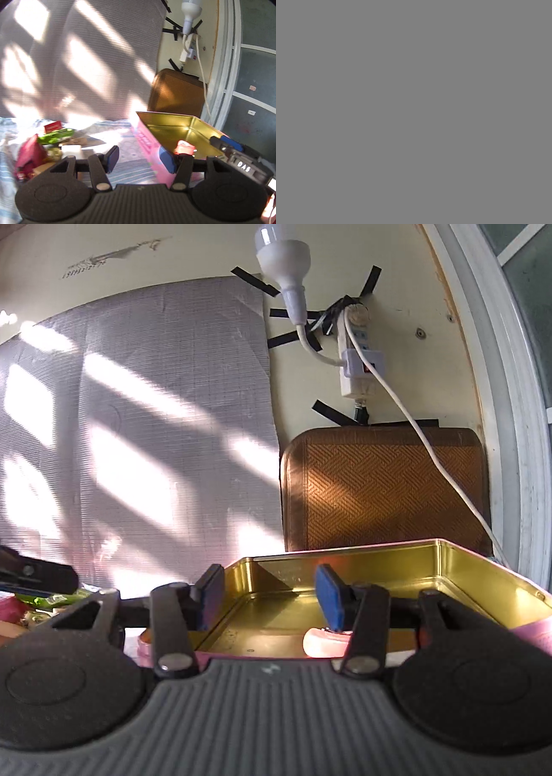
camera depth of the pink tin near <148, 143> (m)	0.326
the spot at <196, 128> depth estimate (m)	0.568
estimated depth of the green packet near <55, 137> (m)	0.233
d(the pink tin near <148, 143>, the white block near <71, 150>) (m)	0.189
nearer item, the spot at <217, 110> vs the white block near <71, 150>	white block near <71, 150>
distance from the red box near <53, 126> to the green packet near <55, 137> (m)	0.064
